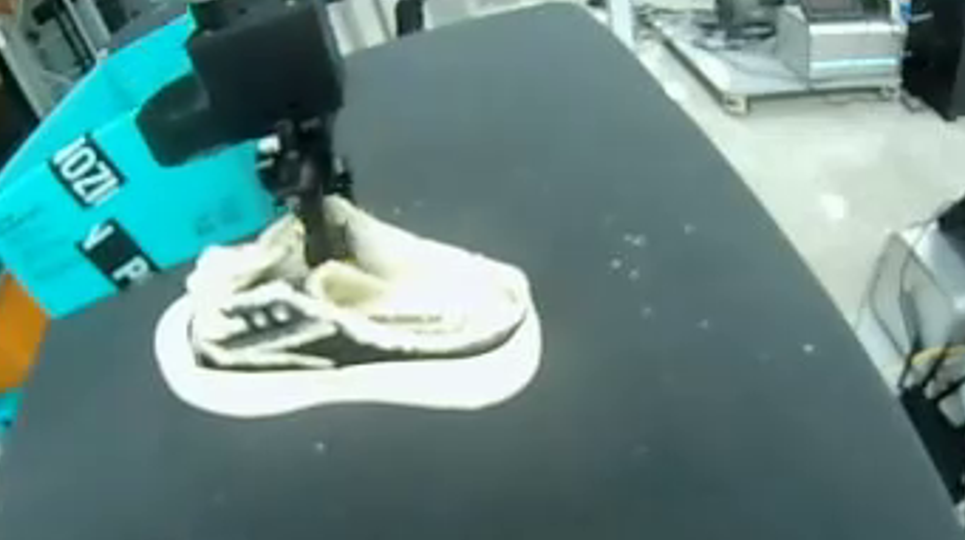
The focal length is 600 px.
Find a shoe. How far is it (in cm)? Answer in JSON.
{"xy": [423, 312], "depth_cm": 35.7}
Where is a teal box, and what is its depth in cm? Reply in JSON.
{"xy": [83, 213], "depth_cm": 44.6}
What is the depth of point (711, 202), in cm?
40.2
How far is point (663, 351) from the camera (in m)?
0.33
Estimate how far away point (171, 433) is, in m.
0.38
